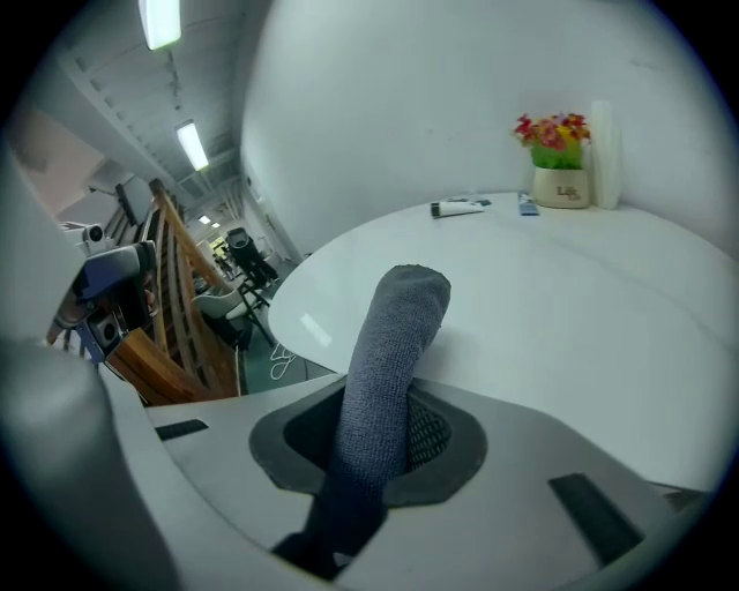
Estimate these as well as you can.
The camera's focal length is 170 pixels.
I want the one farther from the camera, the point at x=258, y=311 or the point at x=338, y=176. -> point at x=258, y=311
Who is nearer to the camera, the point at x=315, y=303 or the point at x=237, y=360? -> point at x=315, y=303
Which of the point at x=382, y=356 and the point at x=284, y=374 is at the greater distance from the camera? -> point at x=284, y=374
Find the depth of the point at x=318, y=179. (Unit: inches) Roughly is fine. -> 39
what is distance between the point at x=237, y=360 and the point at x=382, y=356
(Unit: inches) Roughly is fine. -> 80
